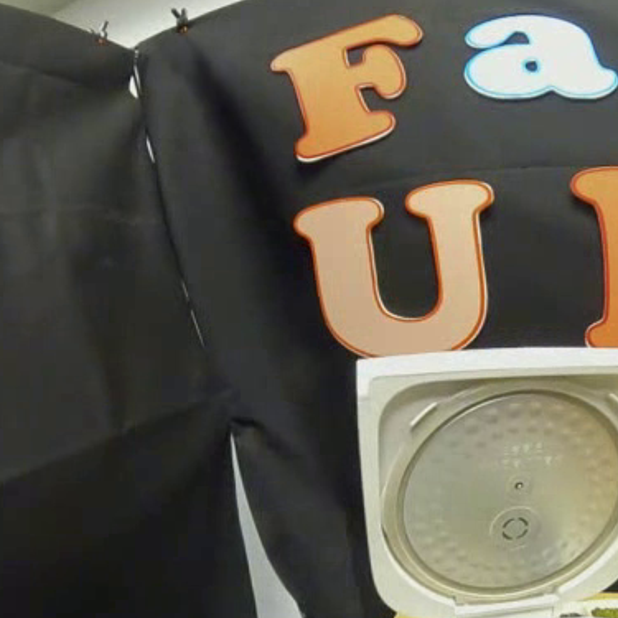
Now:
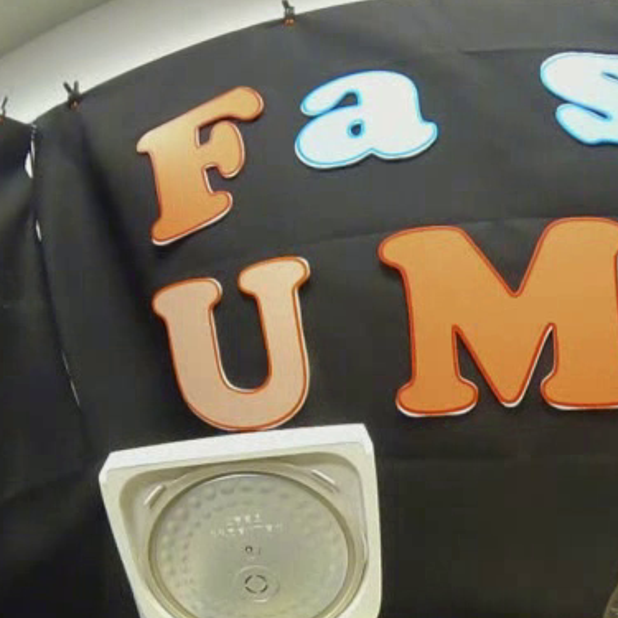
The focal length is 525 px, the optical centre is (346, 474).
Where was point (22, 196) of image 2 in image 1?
[130, 114]
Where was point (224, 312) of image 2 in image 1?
[386, 234]
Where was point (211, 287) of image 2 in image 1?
[371, 207]
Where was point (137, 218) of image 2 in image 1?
[274, 136]
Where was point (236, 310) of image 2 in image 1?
[401, 232]
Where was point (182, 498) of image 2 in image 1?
[457, 420]
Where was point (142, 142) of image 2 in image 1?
[278, 61]
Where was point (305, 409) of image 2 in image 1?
[481, 344]
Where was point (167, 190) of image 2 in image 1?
[313, 107]
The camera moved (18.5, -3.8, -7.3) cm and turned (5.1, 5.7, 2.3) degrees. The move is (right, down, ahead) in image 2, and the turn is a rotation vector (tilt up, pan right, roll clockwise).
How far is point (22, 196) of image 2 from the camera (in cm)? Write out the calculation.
Match in image 1: (130, 114)
Lens distortion: too large to triangulate
Depth ≈ 90.0 cm
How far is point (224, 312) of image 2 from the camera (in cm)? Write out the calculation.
Match in image 1: (386, 234)
Lens distortion: too large to triangulate
Depth ≈ 87.4 cm
